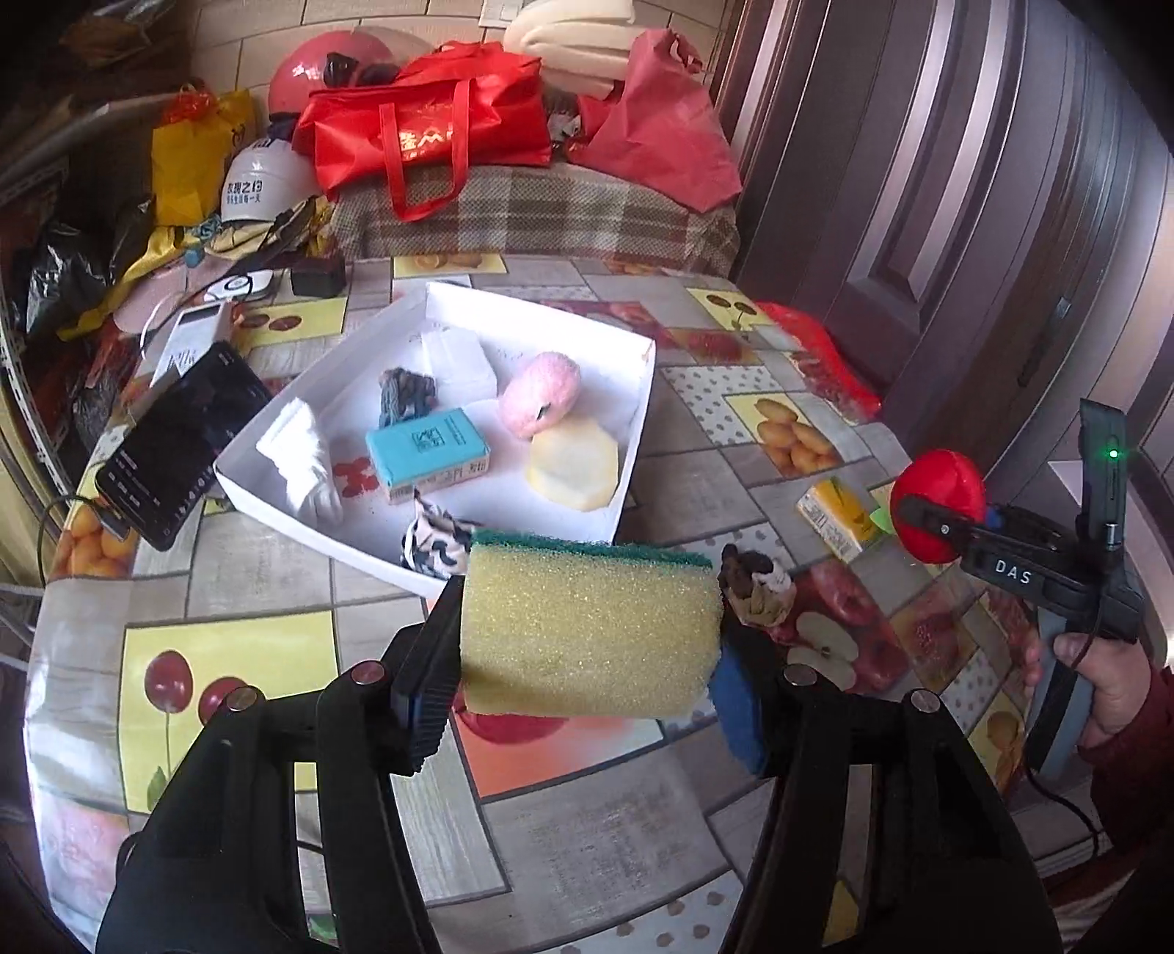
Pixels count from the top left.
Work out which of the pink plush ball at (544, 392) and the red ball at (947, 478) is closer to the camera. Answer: The red ball.
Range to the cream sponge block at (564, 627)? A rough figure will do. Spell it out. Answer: Nine centimetres.
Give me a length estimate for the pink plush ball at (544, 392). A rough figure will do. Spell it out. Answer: Seven centimetres.
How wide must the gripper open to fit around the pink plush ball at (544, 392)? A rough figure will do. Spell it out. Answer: Four centimetres.
